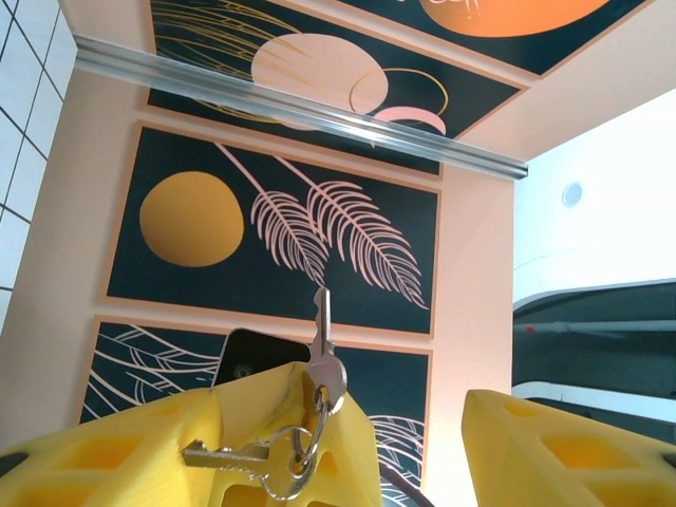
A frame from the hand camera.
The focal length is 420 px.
Question: Give the fingertip-relative position of the flat key @ (224, 456), gripper frame.
Answer: Roughly 2.5 cm left, 0.4 cm down and 0.9 cm back.

Question: Give the fingertip-relative position of the upright key @ (324, 333), gripper frame.
Answer: Roughly 0.4 cm left, 1.0 cm up and 1.5 cm forward.

